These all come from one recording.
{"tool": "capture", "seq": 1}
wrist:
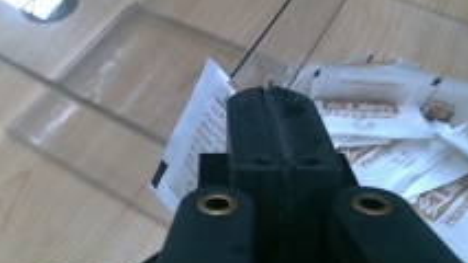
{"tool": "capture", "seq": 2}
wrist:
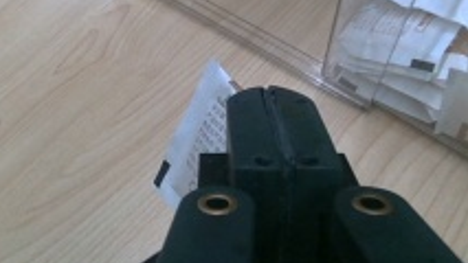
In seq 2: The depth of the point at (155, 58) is 10.3 inches.
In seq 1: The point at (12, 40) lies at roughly 12.1 inches from the camera.
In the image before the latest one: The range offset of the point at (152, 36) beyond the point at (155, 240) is 3.6 inches.
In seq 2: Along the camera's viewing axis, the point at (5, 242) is 8.4 inches out.
